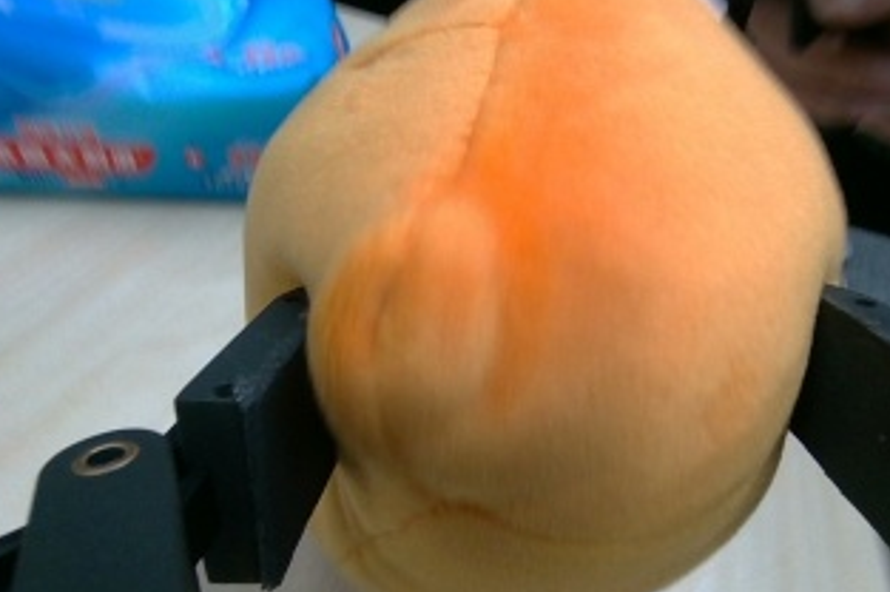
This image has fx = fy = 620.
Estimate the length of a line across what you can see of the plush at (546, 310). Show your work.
True size ≈ 8.5 cm
Edges: (350, 58), (724, 539)
Apparent size = √((724 − 350)² + (539 − 58)²) = 609 px
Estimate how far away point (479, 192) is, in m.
0.073
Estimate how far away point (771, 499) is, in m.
0.208
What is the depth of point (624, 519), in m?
0.071
